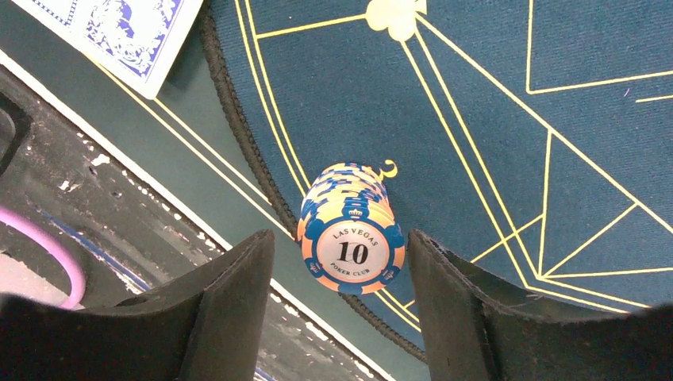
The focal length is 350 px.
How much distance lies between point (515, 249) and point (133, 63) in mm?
210

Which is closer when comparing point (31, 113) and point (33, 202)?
point (31, 113)

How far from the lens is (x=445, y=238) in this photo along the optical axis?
0.187 meters

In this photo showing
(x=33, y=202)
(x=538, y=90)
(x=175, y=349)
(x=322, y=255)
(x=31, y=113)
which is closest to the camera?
(x=175, y=349)

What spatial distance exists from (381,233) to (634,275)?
6.16 inches

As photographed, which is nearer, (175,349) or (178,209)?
(175,349)

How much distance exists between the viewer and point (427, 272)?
0.115 metres

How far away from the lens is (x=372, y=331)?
225 millimetres

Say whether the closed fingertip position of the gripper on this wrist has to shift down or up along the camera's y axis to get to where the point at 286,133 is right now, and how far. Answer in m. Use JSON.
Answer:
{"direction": "up", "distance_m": 0.057}

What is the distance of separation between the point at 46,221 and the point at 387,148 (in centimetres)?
21.6

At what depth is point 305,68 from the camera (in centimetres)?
16.0

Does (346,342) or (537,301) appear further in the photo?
(346,342)

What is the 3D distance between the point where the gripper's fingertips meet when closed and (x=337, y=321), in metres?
0.095

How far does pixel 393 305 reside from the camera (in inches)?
8.30

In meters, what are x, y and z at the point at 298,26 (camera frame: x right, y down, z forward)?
(-0.020, -0.075, 0.153)

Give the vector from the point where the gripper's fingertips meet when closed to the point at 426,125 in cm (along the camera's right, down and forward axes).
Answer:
(4.2, -5.9, 1.6)

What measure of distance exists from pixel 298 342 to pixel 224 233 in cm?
9.2

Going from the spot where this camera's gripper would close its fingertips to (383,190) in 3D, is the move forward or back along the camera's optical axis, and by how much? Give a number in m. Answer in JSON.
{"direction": "forward", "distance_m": 0.019}

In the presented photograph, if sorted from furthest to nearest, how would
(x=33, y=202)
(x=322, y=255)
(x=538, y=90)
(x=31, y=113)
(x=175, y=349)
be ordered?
(x=33, y=202)
(x=31, y=113)
(x=538, y=90)
(x=322, y=255)
(x=175, y=349)

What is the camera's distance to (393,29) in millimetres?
149

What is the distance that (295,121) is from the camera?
171 millimetres

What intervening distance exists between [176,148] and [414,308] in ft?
0.544

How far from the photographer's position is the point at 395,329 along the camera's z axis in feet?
0.717

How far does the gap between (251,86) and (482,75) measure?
0.107 meters

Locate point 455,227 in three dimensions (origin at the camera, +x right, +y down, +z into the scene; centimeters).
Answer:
(6.0, 1.7, 18.4)

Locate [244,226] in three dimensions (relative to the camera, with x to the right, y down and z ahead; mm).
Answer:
(-58, 18, 203)

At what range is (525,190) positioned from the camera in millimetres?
172
